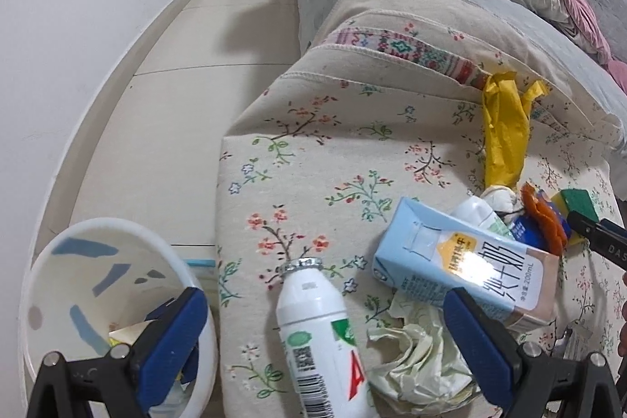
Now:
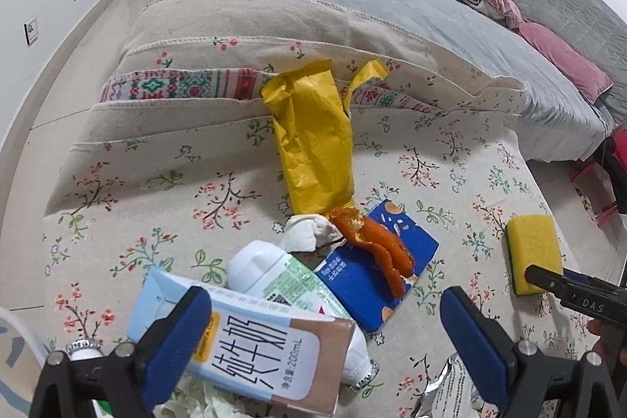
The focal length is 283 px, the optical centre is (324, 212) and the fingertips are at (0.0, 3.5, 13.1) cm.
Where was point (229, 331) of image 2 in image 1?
[483, 254]
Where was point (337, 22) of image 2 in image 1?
[520, 44]
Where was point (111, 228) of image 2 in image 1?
[325, 161]
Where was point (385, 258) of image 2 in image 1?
[553, 228]
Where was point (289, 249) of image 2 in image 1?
[494, 209]
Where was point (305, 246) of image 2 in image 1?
[507, 208]
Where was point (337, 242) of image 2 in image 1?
[519, 211]
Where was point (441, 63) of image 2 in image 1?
[574, 93]
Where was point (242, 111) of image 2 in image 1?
[459, 92]
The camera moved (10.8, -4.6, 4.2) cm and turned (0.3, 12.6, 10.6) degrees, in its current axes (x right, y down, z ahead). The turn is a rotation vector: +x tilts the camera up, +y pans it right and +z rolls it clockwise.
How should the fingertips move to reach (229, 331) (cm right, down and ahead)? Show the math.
Same point in image 1: (483, 254)
Lens distortion: too large to triangulate
Depth by eye ≈ 12.1 cm
Right of the camera ≈ -4.5 cm
Down from the camera ≈ 5.7 cm
From the fingertips = (right, down, depth) - fingertips = (-4.5, 5.7, 12.1) - (0.0, 3.5, 13.1) = (-4.5, 2.2, -1.0) cm
Between the fingers? no
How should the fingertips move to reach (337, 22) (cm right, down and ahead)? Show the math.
Same point in image 1: (520, 44)
Lens distortion: too large to triangulate
Depth by eye ≈ 19.4 cm
Right of the camera ≈ 1.1 cm
Down from the camera ≈ -15.6 cm
From the fingertips = (right, down, depth) - fingertips = (1.1, -15.6, 19.4) - (0.0, 3.5, 13.1) = (1.1, -19.1, 6.3) cm
Between the fingers? no
